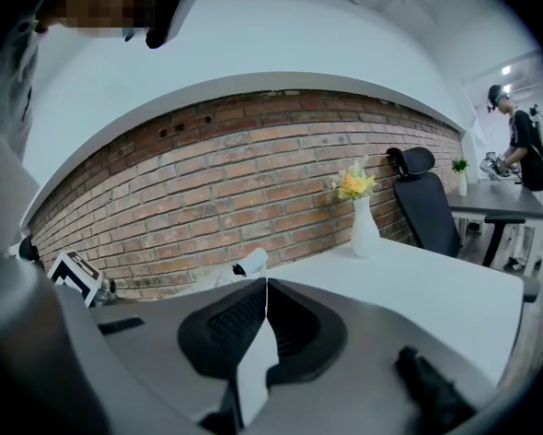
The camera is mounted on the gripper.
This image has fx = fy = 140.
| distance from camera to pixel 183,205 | 460 mm |
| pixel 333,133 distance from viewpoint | 522 mm |
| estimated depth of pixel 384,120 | 562 mm |
